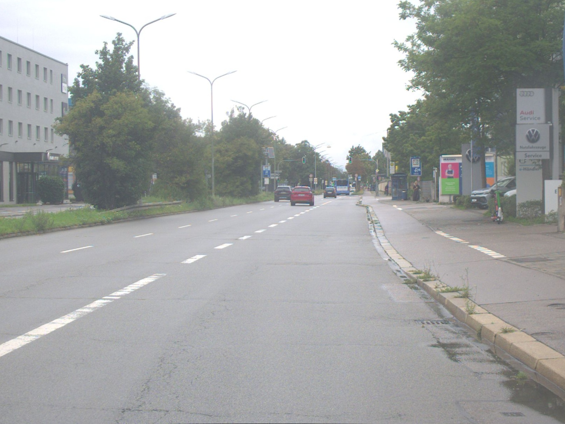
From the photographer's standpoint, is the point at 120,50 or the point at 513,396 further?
the point at 120,50

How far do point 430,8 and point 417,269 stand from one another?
20.2 m

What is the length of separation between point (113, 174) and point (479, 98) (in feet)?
56.6

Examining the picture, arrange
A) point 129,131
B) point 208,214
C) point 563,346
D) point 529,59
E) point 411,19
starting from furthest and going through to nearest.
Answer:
point 208,214, point 129,131, point 411,19, point 529,59, point 563,346

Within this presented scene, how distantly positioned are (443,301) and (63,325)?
5798 mm

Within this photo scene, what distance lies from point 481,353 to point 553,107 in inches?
1202

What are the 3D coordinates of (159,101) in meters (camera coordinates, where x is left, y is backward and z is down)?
(5.68, -55.89, -5.09)

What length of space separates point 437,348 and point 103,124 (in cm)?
4430

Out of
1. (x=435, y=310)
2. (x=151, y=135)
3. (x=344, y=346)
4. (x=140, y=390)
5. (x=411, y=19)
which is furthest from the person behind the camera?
(x=151, y=135)

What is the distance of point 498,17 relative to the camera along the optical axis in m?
42.7

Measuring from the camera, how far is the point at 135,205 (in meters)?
56.6

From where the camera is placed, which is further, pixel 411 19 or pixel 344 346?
pixel 411 19

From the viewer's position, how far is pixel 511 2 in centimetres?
4363

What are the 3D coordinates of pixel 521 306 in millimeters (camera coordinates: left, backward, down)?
(-3139, -15934, 1235)

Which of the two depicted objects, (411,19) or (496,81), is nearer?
(496,81)

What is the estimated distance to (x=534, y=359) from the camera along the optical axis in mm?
11132

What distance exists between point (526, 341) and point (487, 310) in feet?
11.4

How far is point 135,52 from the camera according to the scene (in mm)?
55929

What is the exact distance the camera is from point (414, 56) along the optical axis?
49.8 m

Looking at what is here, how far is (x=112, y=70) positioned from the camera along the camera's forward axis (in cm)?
5592

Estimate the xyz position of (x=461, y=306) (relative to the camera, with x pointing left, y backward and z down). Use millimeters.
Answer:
(-2457, -16696, 1286)

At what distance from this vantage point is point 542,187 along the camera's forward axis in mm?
46518

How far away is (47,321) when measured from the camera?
15.2 meters
